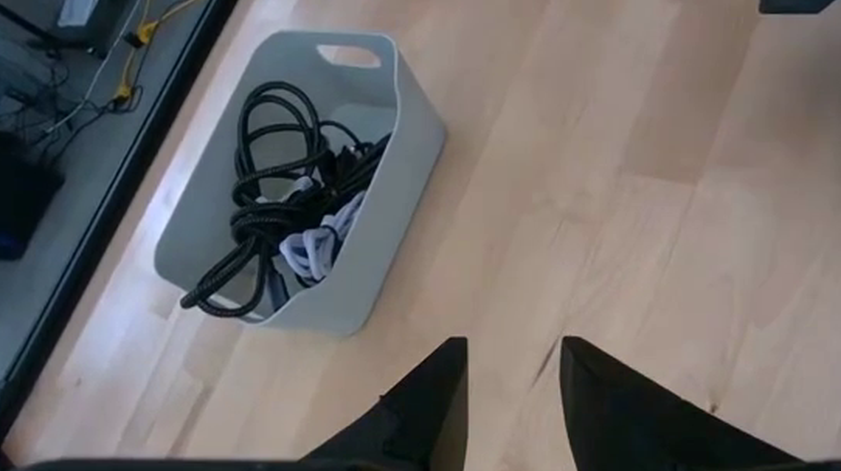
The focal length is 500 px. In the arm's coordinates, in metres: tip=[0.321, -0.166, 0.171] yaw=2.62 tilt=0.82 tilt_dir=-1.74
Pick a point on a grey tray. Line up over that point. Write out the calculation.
Grey tray: pixel (295, 194)
Where the gripper would land: (603, 439)
Gap right in the picture ~ -0.182 m
Gap up in the picture ~ 0.163 m
Picture right, in the arm's axes = (cos(yaw), sin(yaw)) = (cos(2.62), sin(2.62)) = (-0.867, 0.498)
Picture up, in the arm's axes = (-sin(yaw), cos(yaw)) = (-0.498, -0.867)
Move = gap right * picture right + gap up * picture up = -0.182 * (-0.867, 0.498) + 0.163 * (-0.498, -0.867) = (0.077, -0.232) m
New position = tip + move = (0.321, -0.166) + (0.077, -0.232) = (0.398, -0.398) m
Length of the move = sqrt(0.077**2 + (-0.232)**2) = 0.244 m
Lined up before moving (within 0.02 m)? 0.244 >= 0.02, so no
